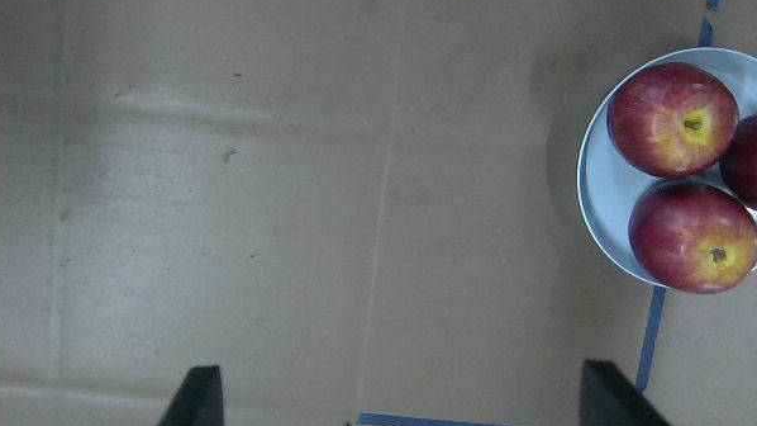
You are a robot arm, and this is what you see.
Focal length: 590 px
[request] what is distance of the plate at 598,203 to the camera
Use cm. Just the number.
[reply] 45.9
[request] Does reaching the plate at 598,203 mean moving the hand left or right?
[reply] right
